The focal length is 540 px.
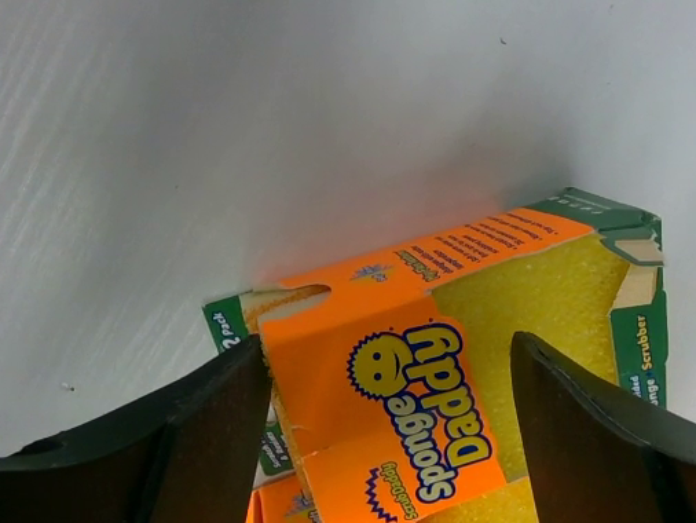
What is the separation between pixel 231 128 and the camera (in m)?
0.157

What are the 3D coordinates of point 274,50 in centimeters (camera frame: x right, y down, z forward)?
(-2.0, -5.9, 15.4)

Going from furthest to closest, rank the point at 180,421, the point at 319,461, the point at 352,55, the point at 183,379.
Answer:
1. the point at 352,55
2. the point at 319,461
3. the point at 183,379
4. the point at 180,421

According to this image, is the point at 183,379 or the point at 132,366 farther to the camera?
the point at 132,366

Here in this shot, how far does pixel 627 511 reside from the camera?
0.228 ft

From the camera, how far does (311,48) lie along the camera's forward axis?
15.6cm

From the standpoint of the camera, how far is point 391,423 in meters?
0.139

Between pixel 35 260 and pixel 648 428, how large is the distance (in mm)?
157

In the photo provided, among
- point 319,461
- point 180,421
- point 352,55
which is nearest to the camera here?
point 180,421

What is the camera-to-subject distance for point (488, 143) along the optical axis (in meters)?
0.175

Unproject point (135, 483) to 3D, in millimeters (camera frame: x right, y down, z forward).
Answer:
(-28, 29, 72)

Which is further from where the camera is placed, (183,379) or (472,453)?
(472,453)

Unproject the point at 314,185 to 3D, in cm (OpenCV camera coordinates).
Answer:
(-1.0, -2.3, 16.7)

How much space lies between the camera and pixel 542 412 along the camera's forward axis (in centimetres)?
11.0

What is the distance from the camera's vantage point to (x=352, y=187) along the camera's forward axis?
16.9 cm

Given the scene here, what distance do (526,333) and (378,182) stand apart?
0.216 feet

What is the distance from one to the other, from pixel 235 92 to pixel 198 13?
0.86 inches

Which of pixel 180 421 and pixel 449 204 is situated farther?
pixel 449 204

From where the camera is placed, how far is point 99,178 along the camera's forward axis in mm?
154

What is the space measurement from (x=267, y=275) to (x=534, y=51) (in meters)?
0.111

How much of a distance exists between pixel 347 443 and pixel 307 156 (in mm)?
84

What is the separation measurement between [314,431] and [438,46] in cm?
11.7

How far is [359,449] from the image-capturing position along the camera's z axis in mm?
139
